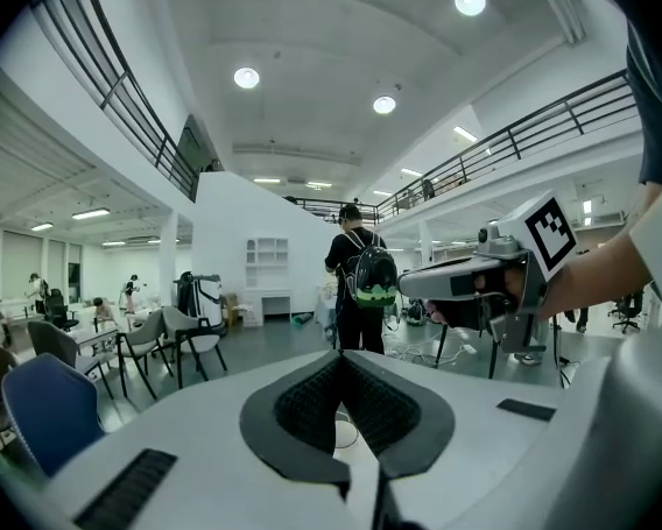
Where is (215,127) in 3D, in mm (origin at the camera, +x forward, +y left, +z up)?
(4844, 4277, 4966)

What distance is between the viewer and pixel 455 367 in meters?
1.87

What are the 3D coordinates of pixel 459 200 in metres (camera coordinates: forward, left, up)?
(4.107, -3.598, 1.814)

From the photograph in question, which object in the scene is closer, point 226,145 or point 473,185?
point 473,185

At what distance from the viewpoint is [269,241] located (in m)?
4.94

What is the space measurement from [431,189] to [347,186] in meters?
6.51

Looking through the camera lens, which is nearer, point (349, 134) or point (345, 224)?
point (345, 224)

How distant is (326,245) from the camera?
5.54m

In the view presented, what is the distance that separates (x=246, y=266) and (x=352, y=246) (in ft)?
13.12

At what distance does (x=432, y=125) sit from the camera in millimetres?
4538

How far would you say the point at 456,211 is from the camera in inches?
174.29

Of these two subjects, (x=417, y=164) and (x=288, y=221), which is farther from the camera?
(x=417, y=164)

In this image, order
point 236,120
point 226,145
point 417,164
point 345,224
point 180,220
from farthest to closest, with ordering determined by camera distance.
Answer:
point 417,164
point 226,145
point 236,120
point 180,220
point 345,224

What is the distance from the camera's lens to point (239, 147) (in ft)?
23.48

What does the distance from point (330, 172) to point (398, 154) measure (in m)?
4.26

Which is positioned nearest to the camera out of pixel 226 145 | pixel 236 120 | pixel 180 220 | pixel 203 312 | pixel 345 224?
pixel 345 224

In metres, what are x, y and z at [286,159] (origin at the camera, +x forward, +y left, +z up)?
(8.363, 2.395, 5.546)

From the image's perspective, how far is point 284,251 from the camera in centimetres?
500.6

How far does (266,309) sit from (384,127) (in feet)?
27.05

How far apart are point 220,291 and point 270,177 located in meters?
8.36

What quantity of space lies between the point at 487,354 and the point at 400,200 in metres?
6.49

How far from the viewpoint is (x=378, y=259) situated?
4.740 ft

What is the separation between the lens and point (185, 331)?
1.52 m
